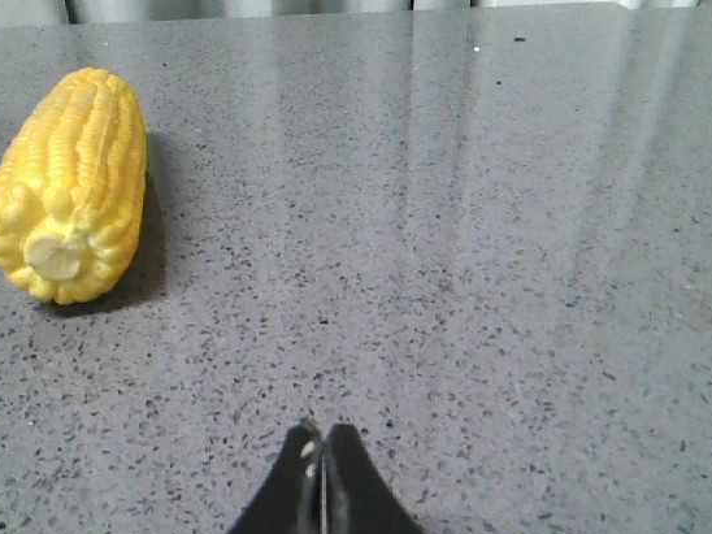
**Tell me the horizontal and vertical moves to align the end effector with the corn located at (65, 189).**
0.079m left and 0.033m up, then it's aligned.

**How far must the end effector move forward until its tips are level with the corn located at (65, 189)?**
0.102m from the fingertips.

